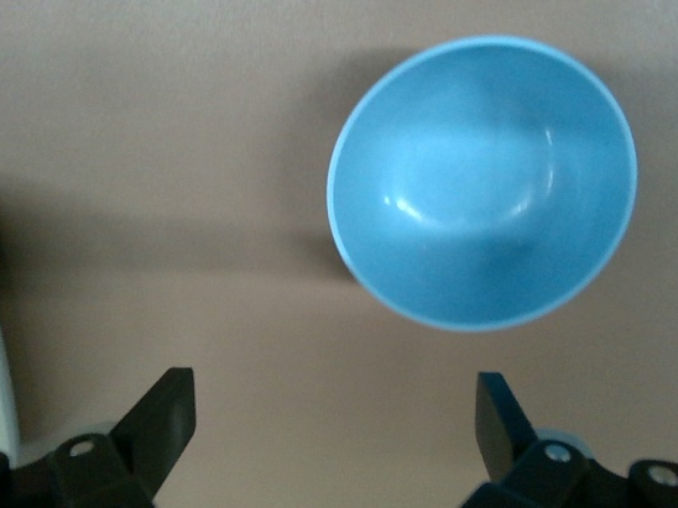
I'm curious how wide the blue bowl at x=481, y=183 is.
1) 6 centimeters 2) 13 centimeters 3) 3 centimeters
2
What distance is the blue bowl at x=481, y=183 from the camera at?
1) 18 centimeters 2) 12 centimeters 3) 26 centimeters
3
